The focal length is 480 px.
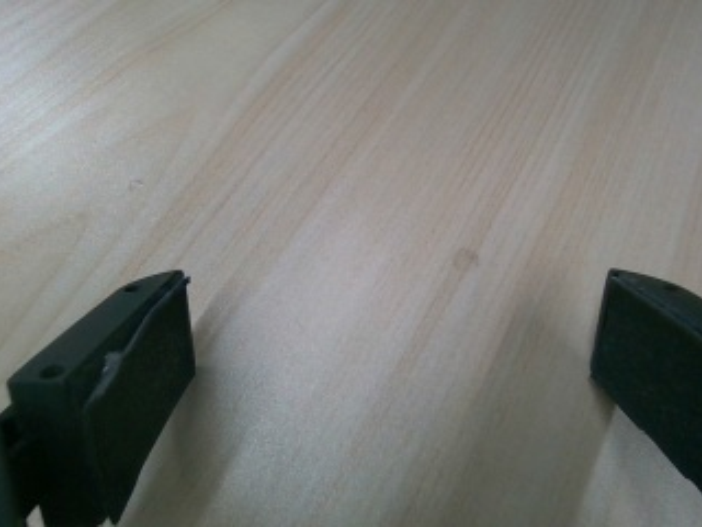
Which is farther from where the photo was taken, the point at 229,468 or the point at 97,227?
the point at 97,227

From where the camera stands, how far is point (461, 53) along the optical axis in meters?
0.15

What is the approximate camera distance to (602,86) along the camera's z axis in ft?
0.47

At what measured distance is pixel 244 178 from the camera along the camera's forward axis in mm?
125

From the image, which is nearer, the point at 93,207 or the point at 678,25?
the point at 93,207

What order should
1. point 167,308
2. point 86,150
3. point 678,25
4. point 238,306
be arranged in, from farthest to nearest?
point 678,25 → point 86,150 → point 238,306 → point 167,308

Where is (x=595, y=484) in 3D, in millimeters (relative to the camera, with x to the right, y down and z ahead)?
(47, 42, 91)

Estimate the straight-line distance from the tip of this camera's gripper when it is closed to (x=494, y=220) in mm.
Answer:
33

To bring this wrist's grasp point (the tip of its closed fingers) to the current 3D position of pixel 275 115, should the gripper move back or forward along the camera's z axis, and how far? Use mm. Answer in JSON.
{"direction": "forward", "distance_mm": 23}

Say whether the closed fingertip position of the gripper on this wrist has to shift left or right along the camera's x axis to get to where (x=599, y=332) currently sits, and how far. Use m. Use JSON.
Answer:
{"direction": "right", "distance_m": 0.039}

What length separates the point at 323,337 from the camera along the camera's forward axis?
105 mm

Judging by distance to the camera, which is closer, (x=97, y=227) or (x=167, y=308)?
(x=167, y=308)

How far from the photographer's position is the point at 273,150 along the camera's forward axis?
0.13m

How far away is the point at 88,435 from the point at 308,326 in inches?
2.13

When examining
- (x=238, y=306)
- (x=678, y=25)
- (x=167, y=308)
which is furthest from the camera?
(x=678, y=25)

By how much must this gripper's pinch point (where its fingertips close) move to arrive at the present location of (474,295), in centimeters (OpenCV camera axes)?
(2.0, 0.0, -0.4)

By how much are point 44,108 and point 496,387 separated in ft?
0.47

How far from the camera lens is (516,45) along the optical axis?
0.498ft

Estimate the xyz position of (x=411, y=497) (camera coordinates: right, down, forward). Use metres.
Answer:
(0.011, 0.044, 0.090)

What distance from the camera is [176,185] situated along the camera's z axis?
0.12 meters

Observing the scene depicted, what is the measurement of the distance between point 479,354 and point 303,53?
106mm

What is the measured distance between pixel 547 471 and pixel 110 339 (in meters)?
0.08

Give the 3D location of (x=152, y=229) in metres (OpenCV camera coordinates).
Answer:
(-0.049, -0.008, 0.117)

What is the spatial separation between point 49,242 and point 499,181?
114 millimetres

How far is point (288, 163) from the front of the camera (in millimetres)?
128

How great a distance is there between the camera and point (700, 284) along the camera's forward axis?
0.11 metres

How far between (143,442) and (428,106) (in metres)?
0.11
